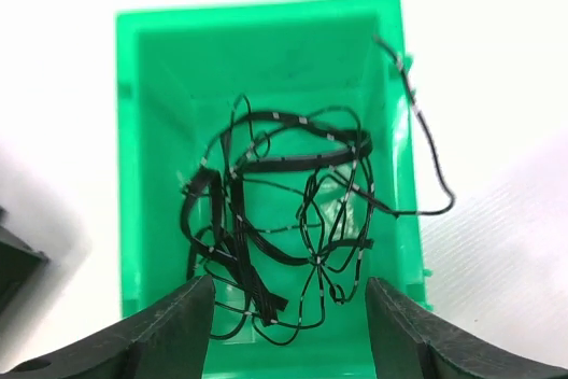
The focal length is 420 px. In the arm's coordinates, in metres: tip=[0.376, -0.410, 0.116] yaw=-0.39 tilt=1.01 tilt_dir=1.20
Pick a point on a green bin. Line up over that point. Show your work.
Green bin: at (152, 136)
Going straight down, the gripper lands at: (302, 286)
Offset right in the picture ≈ -0.060 m
Offset up in the picture ≈ 0.065 m
Picture right, in the arm's axes = (cos(yaw), sin(yaw)) = (cos(-0.39), sin(-0.39)) = (0.925, -0.380)
Picture up, in the arm's axes = (-sin(yaw), cos(yaw)) = (0.380, 0.925)
Move = offset right × picture right + offset up × picture up = -0.060 × (0.925, -0.380) + 0.065 × (0.380, 0.925) = (-0.031, 0.083) m
Target = tip + move = (0.376, -0.410) + (-0.031, 0.083) = (0.345, -0.327) m
Length of the move = √((-0.031)² + 0.083²) = 0.089 m
Lined up before the move (within 0.02 m)? 0.089 ≥ 0.02, so no
